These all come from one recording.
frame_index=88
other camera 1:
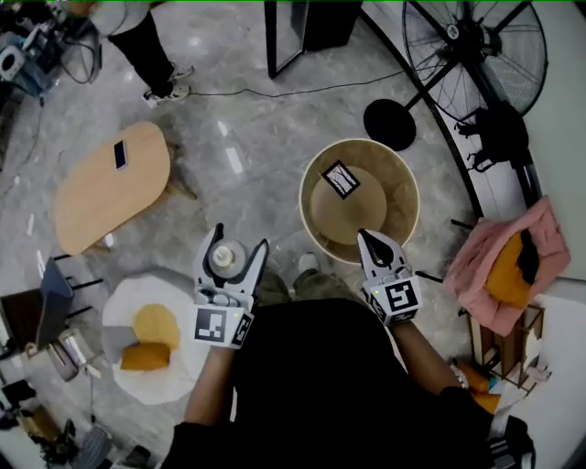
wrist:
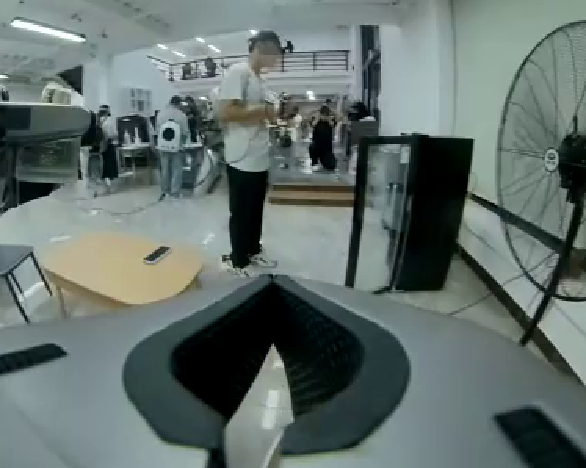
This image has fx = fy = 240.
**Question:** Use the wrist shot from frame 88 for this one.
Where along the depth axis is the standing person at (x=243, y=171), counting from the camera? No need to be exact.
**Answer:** 1.5 m.

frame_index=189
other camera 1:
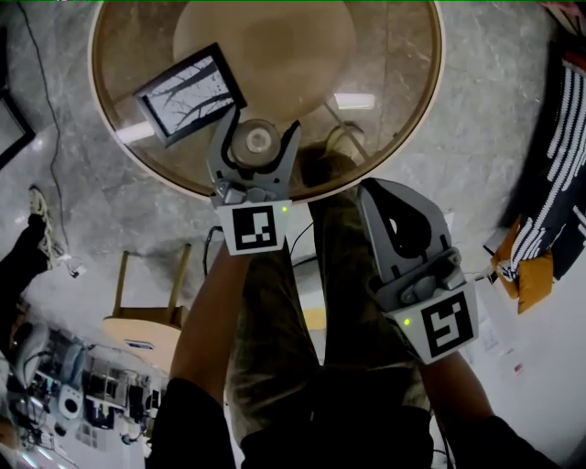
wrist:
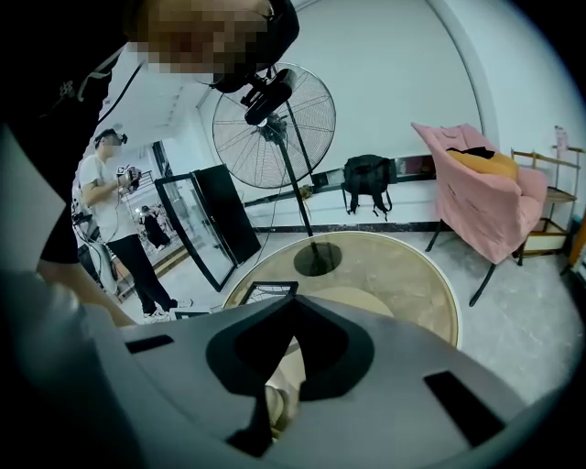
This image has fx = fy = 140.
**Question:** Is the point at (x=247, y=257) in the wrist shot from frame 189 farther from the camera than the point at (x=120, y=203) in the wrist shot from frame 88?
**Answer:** No.

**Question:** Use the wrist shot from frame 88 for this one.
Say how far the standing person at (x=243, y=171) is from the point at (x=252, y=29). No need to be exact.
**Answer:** 3.0 m.

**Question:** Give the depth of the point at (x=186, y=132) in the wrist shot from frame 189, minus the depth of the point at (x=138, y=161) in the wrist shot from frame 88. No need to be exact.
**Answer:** -1.7 m.

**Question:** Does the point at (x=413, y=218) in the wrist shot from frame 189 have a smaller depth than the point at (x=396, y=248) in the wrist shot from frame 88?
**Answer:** Yes.

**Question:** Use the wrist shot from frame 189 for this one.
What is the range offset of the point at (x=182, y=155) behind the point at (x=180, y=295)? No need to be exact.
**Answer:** 1.3 m.

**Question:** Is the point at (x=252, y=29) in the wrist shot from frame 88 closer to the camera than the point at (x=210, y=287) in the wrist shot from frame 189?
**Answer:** No.

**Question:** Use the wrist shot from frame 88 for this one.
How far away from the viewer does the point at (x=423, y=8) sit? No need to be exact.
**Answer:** 1.8 m.

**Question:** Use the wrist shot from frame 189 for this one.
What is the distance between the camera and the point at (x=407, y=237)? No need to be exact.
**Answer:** 1.0 m.

